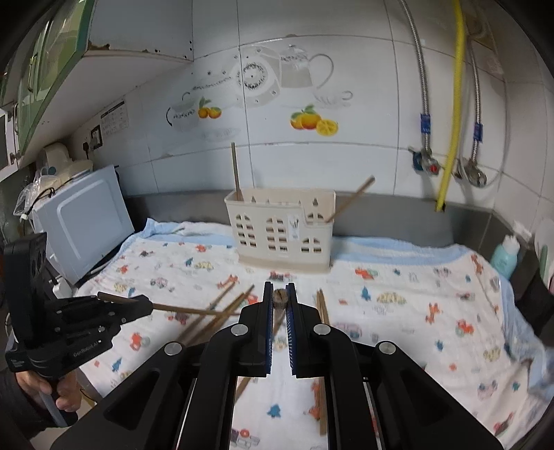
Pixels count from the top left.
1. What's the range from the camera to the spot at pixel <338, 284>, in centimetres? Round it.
Approximately 37 cm.
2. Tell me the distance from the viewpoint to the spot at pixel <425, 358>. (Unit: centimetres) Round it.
Approximately 21 cm.
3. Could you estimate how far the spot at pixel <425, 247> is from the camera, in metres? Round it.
Approximately 0.43 m.
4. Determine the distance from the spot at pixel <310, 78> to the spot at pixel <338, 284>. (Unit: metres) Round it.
Approximately 0.41 m.
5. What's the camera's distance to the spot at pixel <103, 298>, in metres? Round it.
Approximately 0.16 m.
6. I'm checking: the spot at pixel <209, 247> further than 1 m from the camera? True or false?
False.
